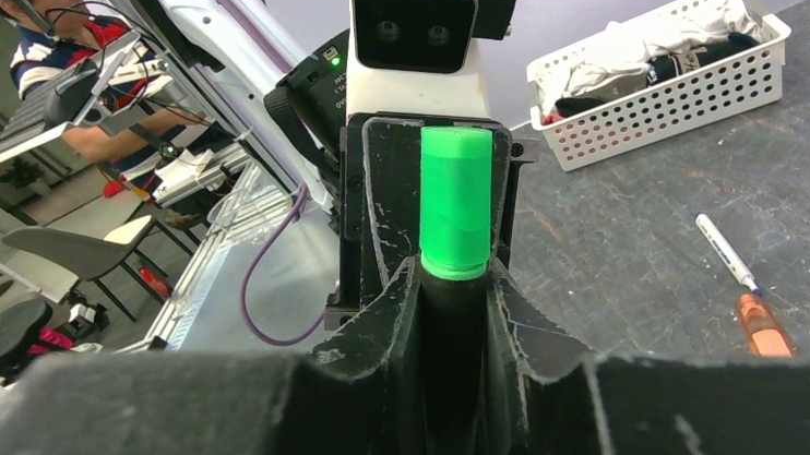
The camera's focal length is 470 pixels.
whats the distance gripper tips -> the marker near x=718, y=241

38.3cm

